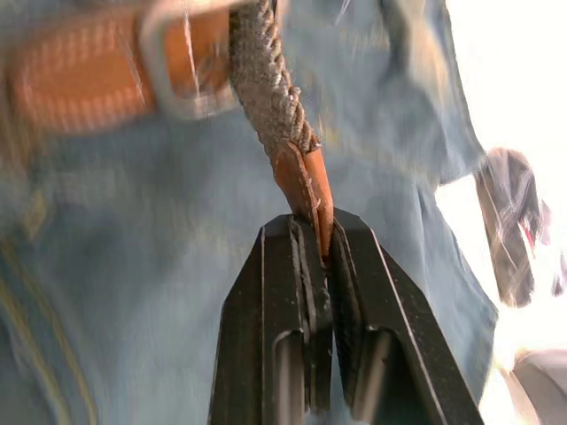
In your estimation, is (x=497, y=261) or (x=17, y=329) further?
(x=497, y=261)

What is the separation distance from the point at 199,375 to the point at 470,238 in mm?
356

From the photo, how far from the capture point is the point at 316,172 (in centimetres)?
8.3

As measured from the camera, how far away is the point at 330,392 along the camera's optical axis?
6.9 centimetres

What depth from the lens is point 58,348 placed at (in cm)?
10.5

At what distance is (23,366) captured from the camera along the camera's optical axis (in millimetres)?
99

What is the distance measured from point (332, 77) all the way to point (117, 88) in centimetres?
16.3

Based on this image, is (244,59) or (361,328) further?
(244,59)

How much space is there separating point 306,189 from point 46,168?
86mm

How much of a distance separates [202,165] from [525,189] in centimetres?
44.0

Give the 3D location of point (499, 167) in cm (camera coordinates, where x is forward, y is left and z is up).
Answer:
(43.0, -27.0, 5.2)

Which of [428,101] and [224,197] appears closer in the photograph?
[224,197]

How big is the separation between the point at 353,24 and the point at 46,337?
0.896ft

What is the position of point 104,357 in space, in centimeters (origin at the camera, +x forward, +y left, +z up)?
(11.3, 5.9, -4.9)

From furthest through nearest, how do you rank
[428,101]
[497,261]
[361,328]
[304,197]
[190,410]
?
[497,261], [428,101], [190,410], [304,197], [361,328]

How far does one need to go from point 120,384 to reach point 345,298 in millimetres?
94

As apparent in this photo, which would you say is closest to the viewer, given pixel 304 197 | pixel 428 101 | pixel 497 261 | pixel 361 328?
pixel 361 328

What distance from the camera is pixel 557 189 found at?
472 millimetres

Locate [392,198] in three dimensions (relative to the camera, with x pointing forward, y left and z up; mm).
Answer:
(247, -78, 7)

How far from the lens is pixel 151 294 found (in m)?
0.13

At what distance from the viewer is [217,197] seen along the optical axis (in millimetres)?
152

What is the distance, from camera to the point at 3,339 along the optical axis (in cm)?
9.8

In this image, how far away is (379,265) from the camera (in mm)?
69
